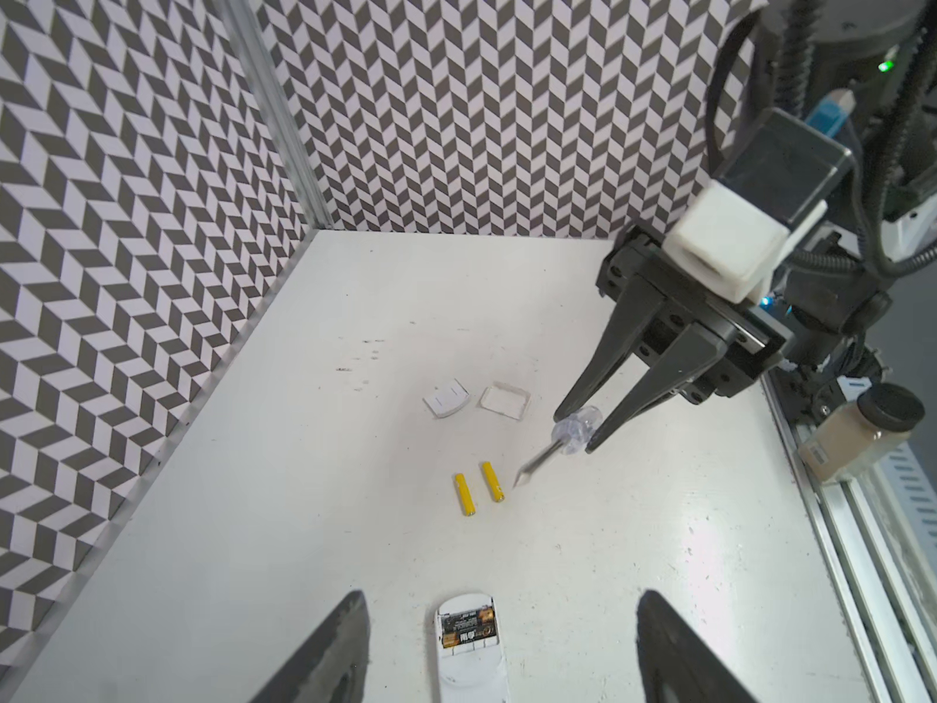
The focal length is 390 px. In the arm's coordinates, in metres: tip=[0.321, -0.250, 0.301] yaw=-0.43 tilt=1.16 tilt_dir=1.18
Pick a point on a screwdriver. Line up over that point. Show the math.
Screwdriver: pixel (573, 430)
Going straight down, the gripper lands at: (531, 699)
Error right in the image ≈ 0.035 m
Error up in the image ≈ 0.093 m
Image right, in the arm's axes = (cos(yaw), sin(yaw)) = (cos(-0.43), sin(-0.43)) = (0.909, -0.417)
Image up, in the arm's axes = (-sin(yaw), cos(yaw)) = (0.417, 0.909)
Move = error right * image right + error up * image up = 0.035 * (0.909, -0.417) + 0.093 * (0.417, 0.909) = (0.071, 0.070) m
New position = tip + move = (0.321, -0.250) + (0.071, 0.070) = (0.392, -0.180) m
Distance to move = sqrt(0.071^2 + 0.070^2) = 0.100 m
Already lined up (within 0.02 m)? 0.100 >= 0.02, so no
